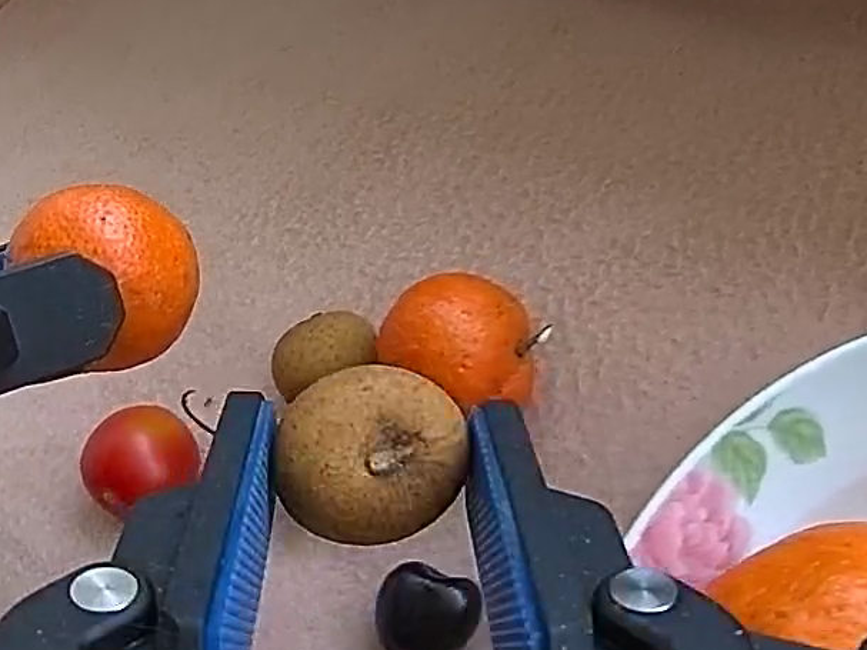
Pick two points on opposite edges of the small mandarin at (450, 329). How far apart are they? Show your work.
Real size: about 3.8 cm
Endpoints: (397, 299), (535, 377)
Size in pixels = sqrt((535 - 397)^2 + (377 - 299)^2) = 159 px
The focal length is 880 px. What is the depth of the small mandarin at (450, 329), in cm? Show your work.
Distance from the camera = focal length * real size / size in pixels = 880 * 3.8 / 159 = 21.0 cm
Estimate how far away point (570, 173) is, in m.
0.255
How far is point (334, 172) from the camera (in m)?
0.287
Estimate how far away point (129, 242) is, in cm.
14.9
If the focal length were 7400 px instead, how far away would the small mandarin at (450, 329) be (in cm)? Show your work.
Distance from the camera = focal length * real size / size in pixels = 7400 * 3.8 / 159 = 176.9 cm
